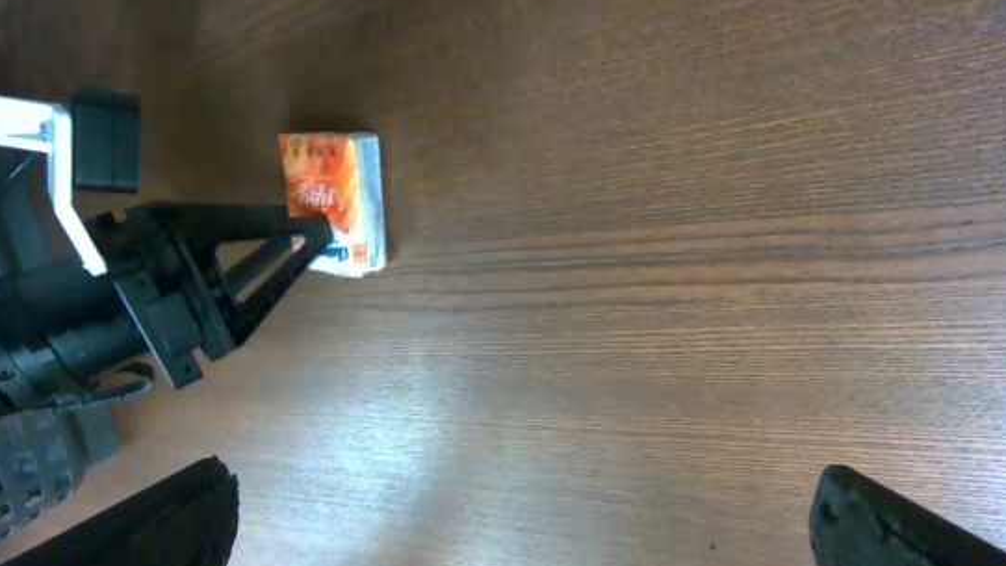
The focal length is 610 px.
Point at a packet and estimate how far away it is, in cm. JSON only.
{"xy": [331, 160], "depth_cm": 32.0}
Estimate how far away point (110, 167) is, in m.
0.252
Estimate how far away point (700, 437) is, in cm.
28.8
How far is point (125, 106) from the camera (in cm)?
25.3
